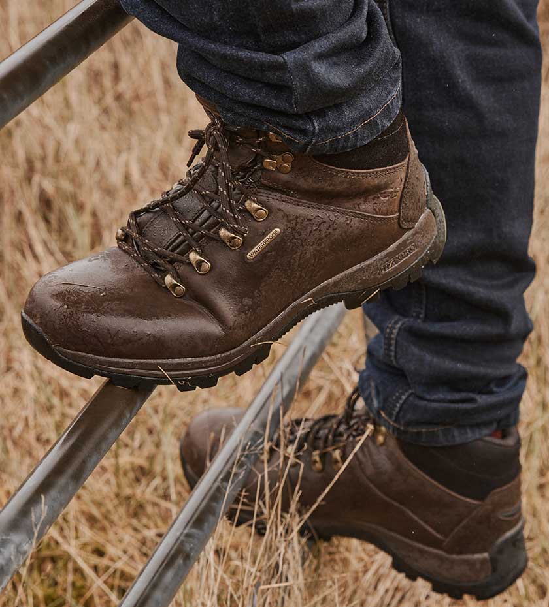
(1) How long do you think the brown leather hiking boot @ (x=234, y=260) is?
Solution: 287 mm
(2) Length of the straight line joining the boot tongue @ (x=191, y=200) and the jeans cuff @ (x=423, y=429)?
Solution: 341 mm
(3) For the brown leather hiking boot @ (x=234, y=260) and the jeans cuff @ (x=423, y=429), which is farther from the camera?
Solution: The jeans cuff
(4) please estimate depth for the boot tongue @ (x=191, y=200)
Solution: 896 mm
